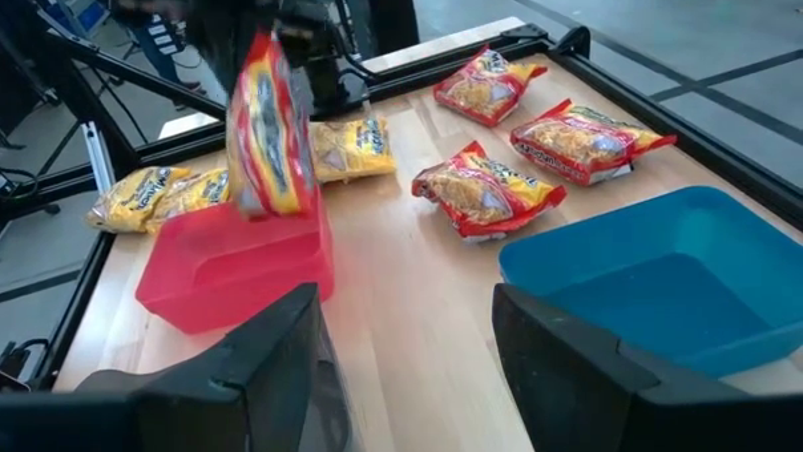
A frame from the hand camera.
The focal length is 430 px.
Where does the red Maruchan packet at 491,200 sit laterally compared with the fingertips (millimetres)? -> 98 right
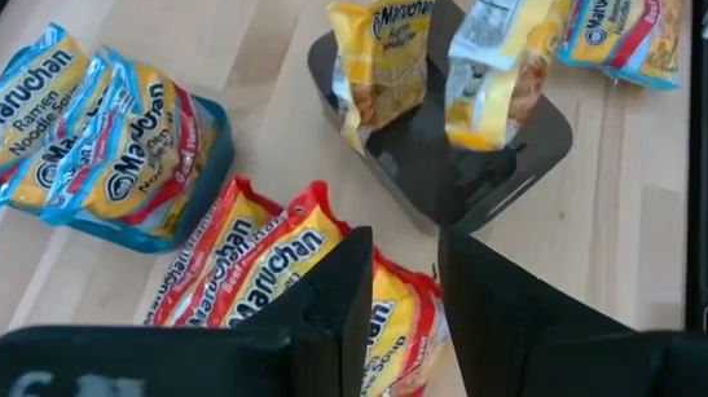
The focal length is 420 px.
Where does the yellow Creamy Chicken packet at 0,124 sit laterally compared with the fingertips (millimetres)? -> 276 left
